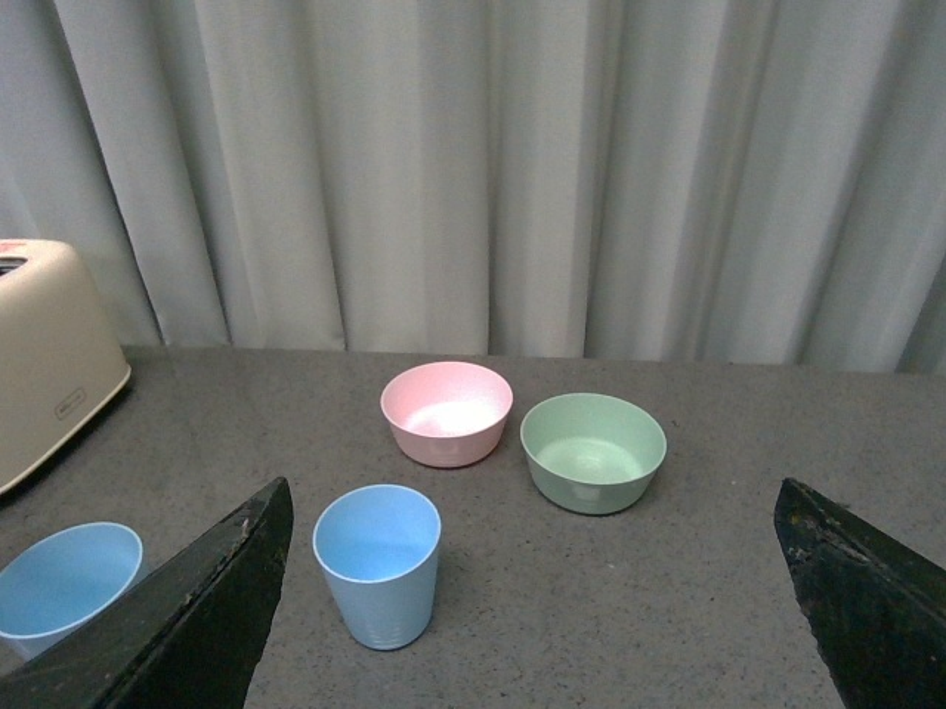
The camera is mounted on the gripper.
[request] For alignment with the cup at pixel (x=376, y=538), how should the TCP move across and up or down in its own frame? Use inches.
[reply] left by 3.0 in; down by 9.3 in
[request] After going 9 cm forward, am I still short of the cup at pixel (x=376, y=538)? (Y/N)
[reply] Y
